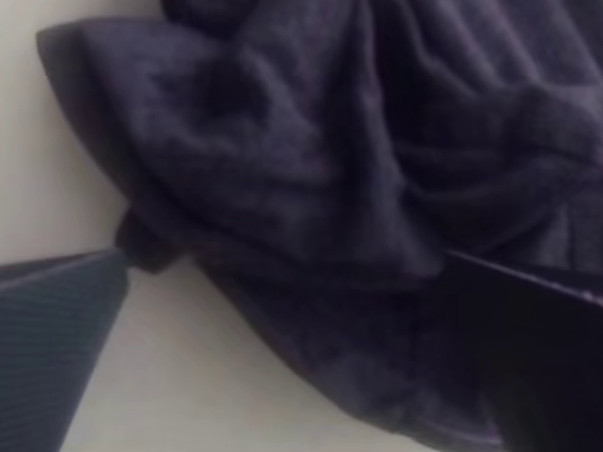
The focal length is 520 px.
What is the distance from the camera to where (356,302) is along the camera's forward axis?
0.14 metres

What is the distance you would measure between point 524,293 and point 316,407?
13.5cm

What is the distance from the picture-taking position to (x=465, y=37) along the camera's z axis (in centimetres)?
12.6

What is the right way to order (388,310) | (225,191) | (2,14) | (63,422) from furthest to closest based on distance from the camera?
1. (2,14)
2. (388,310)
3. (225,191)
4. (63,422)

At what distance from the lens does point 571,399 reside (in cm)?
6.7

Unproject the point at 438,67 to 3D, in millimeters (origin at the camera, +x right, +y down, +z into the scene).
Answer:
(35, -40, 126)

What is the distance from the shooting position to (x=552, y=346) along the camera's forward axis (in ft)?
0.24

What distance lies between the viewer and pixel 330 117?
121 mm

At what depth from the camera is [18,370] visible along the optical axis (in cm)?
6.9

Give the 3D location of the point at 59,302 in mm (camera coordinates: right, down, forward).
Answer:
(-40, 14, 81)

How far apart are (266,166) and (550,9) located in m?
0.10

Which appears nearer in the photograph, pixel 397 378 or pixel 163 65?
pixel 163 65

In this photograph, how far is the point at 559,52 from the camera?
0.14m

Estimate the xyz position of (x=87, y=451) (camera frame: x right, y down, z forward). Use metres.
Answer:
(-0.098, 0.111, 0.216)

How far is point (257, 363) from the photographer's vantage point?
0.644 feet

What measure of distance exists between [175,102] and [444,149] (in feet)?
0.22

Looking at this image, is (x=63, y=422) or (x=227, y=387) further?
(x=227, y=387)

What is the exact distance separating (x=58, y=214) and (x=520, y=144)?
0.556 ft

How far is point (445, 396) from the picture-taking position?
0.14 meters

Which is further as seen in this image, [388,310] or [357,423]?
[357,423]

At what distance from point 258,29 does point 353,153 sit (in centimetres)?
3.7

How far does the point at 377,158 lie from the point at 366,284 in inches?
1.17

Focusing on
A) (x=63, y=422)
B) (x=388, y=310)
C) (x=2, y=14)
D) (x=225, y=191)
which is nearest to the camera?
(x=63, y=422)
